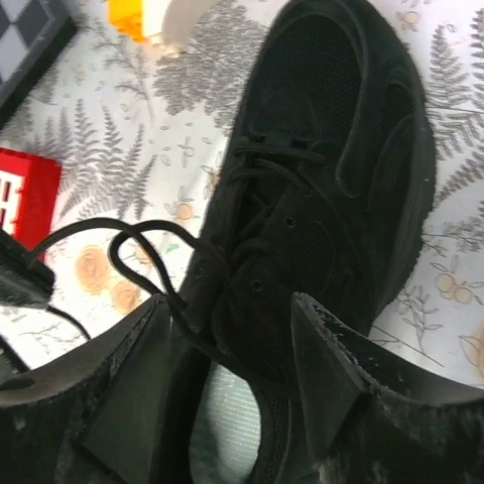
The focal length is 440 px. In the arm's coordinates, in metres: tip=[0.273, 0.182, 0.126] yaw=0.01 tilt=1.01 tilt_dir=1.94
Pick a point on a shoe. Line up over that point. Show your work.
Shoe: pixel (318, 211)
Spot straight below the gripper: (256, 296)
Error right in the picture ≈ 0.017 m
Error up in the picture ≈ 0.035 m
Picture right, in the arm's axes = (cos(yaw), sin(yaw)) = (cos(0.01), sin(0.01)) = (1.000, 0.010)
Picture up, in the arm's axes = (-sin(yaw), cos(yaw)) = (-0.010, 1.000)
Move = error right · picture right + error up · picture up = 0.017 · (1.000, 0.010) + 0.035 · (-0.010, 1.000) = (0.017, 0.035) m
Target = tip + move = (0.273, 0.182) + (0.017, 0.035) = (0.290, 0.217) m
Distance to move = √(0.017² + 0.035²) = 0.039 m
Already lined up (within 0.02 m)? 0.039 ≥ 0.02, so no
